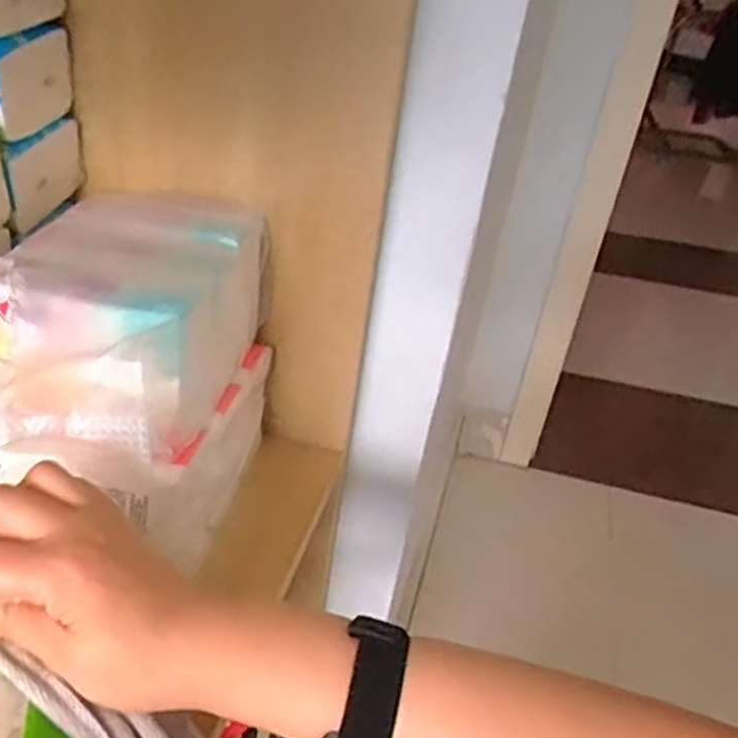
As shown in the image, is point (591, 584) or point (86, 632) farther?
point (591, 584)

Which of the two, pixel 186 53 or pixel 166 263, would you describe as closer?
pixel 166 263

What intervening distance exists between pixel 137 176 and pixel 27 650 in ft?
1.19

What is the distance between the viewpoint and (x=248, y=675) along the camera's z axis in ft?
1.02

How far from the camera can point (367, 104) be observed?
530 mm

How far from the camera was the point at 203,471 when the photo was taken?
0.48 m

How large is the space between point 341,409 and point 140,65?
0.912 ft

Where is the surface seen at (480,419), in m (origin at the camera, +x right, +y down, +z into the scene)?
(0.209, 0.103, 1.555)

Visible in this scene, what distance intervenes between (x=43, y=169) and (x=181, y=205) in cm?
9.8

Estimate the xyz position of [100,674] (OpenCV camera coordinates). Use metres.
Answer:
(-0.111, 0.126, 0.303)

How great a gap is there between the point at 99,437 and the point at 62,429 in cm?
2.1

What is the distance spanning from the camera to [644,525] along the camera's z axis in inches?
60.18

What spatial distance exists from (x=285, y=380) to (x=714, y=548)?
1.18m

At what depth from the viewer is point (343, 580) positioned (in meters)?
0.70

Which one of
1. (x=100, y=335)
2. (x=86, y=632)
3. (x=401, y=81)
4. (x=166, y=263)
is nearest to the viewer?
(x=86, y=632)

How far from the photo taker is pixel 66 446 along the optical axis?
0.40 metres

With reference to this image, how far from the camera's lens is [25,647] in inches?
12.11

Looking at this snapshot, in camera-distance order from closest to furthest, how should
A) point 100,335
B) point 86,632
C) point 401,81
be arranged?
point 86,632 < point 100,335 < point 401,81

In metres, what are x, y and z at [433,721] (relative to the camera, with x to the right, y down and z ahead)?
(0.026, 0.141, 0.305)

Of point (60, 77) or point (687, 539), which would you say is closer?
point (60, 77)

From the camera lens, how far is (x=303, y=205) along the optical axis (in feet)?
1.82

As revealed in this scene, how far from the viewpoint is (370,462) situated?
0.68 metres

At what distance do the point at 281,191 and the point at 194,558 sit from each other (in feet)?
0.85
